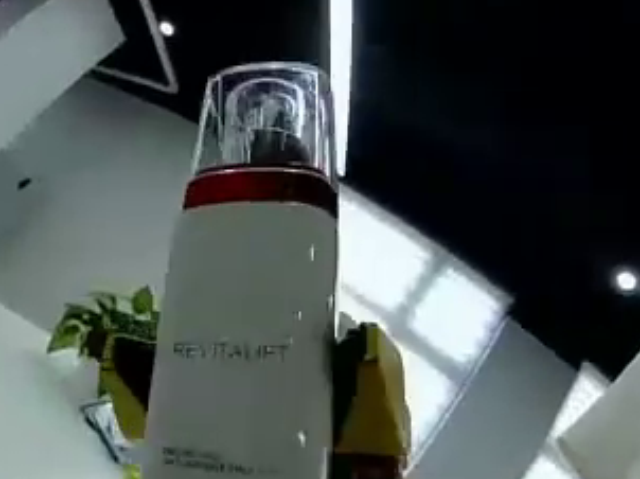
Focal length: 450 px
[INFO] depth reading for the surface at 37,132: 3.3 m.
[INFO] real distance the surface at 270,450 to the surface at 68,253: 3.2 m.
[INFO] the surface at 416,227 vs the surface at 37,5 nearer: The surface at 37,5.
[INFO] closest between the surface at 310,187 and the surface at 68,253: The surface at 310,187.
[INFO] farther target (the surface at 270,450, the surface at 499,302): The surface at 499,302.
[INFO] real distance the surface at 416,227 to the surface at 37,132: 3.3 m.
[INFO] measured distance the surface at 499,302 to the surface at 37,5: 3.6 m.
